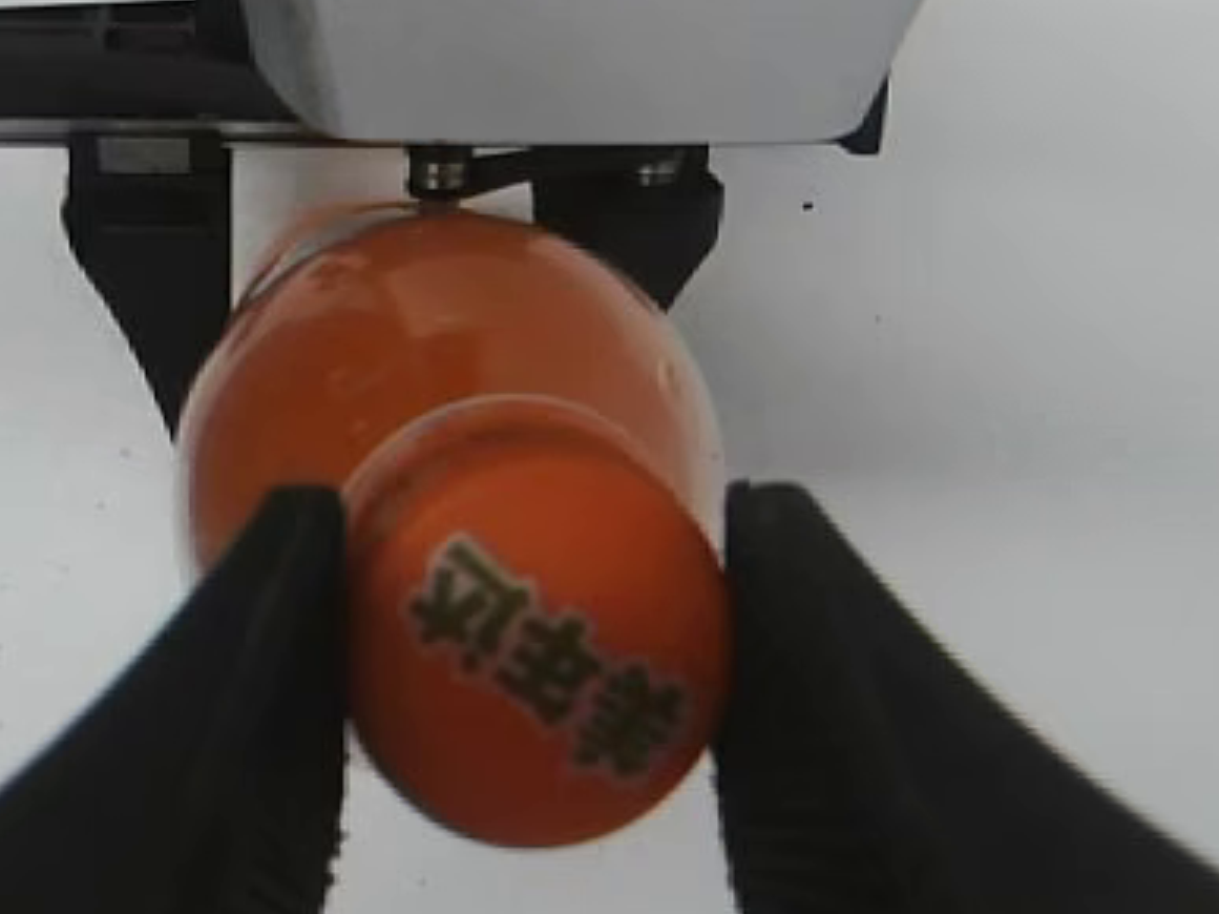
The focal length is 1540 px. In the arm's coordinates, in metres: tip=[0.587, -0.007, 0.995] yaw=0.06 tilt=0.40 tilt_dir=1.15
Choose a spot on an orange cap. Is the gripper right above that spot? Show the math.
Orange cap: pixel (533, 666)
Where the gripper would land: (540, 610)
Error right in the picture: about -0.004 m
Error up in the picture: about 0.000 m
Picture right, in the arm's axes = (cos(yaw), sin(yaw)) = (cos(0.06), sin(0.06)) = (0.998, 0.060)
Picture up, in the arm's axes = (-sin(yaw), cos(yaw)) = (-0.060, 0.998)
Move = error right * picture right + error up * picture up = -0.004 * (0.998, 0.060) + 0.000 * (-0.060, 0.998) = (-0.004, 0.000) m
Target = tip + move = (0.587, -0.007) + (-0.004, 0.000) = (0.583, -0.007) m
Distance to move = sqrt((-0.004)^2 + 0.000^2) = 0.004 m
Lined up (within 0.02 m)? 0.004 < 0.02, so yes
